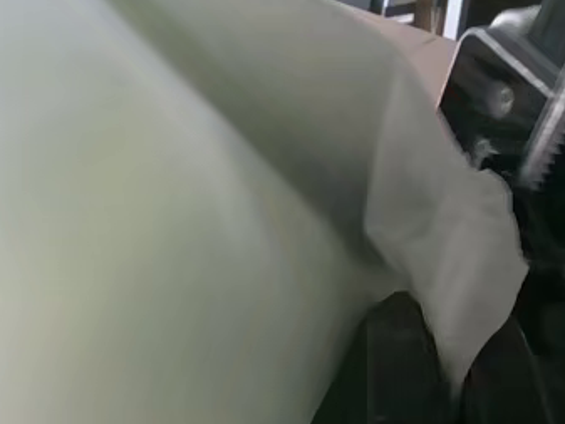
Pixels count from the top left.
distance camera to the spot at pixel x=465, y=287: 7.4 centimeters
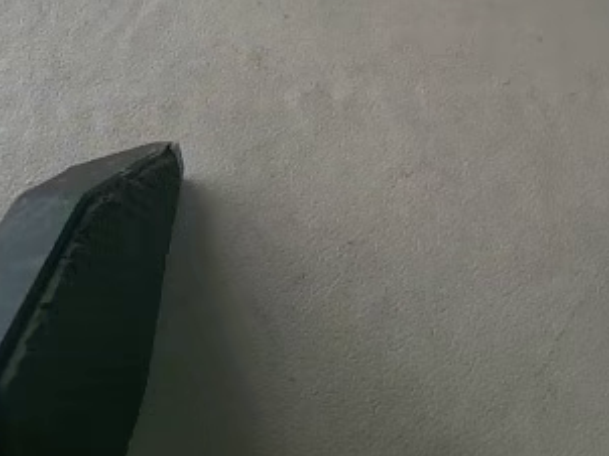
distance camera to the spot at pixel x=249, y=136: 11.1 centimeters
